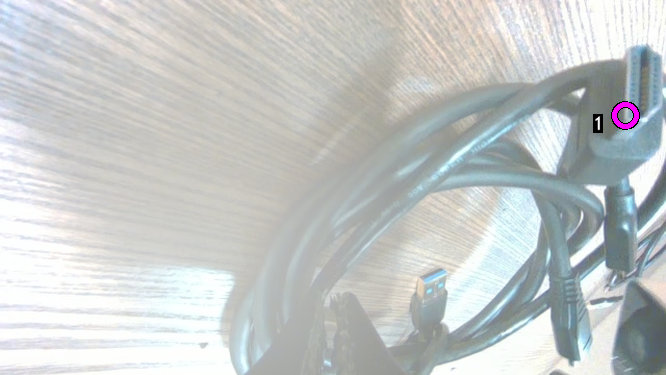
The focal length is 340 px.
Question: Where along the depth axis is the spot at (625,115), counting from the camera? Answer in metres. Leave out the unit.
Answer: 0.072

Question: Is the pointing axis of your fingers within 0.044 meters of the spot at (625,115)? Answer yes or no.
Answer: No.

